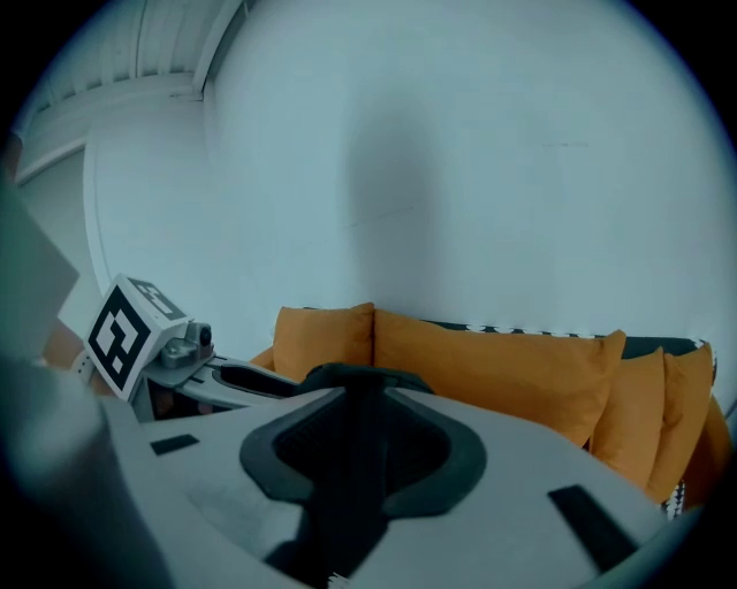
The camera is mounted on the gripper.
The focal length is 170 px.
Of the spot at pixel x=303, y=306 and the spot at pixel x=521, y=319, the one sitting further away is the spot at pixel x=303, y=306.
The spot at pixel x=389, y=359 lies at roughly 36.4 cm from the camera.
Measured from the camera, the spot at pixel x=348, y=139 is 36.0 cm away.
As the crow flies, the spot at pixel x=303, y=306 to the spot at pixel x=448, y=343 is 69.1 cm.
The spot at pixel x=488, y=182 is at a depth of 24.9 cm.
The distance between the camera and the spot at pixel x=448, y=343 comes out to 28.8 cm.
